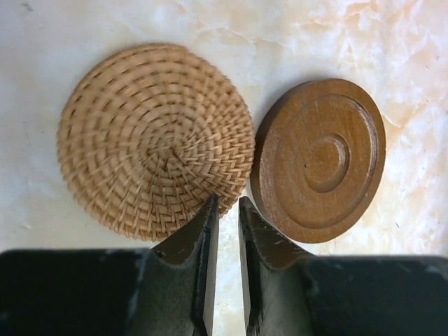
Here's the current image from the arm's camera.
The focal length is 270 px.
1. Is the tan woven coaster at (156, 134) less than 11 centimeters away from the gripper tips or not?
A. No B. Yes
B
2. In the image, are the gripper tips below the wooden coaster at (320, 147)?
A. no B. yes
B
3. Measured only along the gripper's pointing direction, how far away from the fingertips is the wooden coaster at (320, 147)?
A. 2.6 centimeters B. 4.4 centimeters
B
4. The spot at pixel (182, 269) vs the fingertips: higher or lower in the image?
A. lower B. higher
A
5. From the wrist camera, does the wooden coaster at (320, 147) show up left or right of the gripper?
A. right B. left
A
